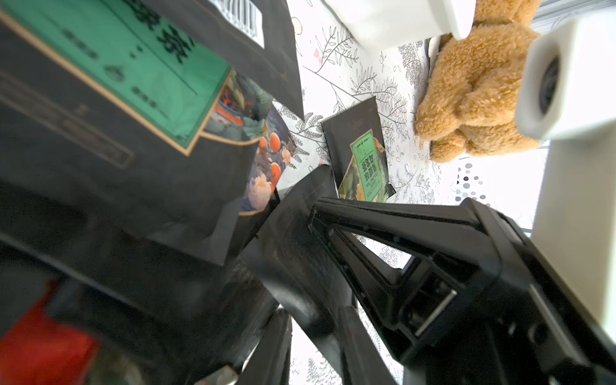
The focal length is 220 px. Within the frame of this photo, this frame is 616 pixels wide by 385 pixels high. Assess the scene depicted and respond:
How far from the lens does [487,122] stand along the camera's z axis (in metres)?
0.231

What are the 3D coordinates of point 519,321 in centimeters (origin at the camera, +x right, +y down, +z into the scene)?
(7.5, 4.3, 7.8)

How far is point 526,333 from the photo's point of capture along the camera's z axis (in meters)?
0.074

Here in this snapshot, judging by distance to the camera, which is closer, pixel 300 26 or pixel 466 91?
pixel 300 26

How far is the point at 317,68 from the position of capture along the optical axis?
13.1 cm

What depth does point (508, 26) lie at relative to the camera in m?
0.242

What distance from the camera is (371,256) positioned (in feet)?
0.401

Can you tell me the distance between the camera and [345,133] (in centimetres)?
15.5

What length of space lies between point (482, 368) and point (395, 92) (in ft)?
0.708

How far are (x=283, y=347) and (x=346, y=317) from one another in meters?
0.025

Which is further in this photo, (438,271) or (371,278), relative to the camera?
(371,278)

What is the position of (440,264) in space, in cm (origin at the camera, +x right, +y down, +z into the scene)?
(5.3, 2.7, 8.9)

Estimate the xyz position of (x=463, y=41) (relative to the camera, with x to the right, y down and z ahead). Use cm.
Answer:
(18.0, -17.0, 25.6)

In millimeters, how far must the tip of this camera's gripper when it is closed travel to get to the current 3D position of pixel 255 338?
27

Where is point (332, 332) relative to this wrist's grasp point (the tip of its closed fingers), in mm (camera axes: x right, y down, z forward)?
(10, 13, 10)

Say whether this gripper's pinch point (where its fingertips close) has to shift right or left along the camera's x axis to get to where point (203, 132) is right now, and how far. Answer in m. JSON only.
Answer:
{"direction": "left", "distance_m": 0.031}

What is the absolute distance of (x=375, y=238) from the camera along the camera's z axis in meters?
0.106

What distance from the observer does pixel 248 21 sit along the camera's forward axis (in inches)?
2.98

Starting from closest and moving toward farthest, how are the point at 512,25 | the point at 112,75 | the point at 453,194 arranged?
the point at 112,75
the point at 512,25
the point at 453,194

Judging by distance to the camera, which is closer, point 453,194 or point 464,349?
point 464,349

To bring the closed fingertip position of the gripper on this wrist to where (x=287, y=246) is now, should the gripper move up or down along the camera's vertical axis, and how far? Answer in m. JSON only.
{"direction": "up", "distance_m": 0.026}

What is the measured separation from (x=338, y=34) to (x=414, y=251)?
0.136 meters

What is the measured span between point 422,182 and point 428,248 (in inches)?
9.76

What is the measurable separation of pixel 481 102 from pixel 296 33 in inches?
8.40

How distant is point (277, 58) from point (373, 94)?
0.404 feet

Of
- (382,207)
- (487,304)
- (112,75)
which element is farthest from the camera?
(382,207)

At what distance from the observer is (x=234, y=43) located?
70 mm
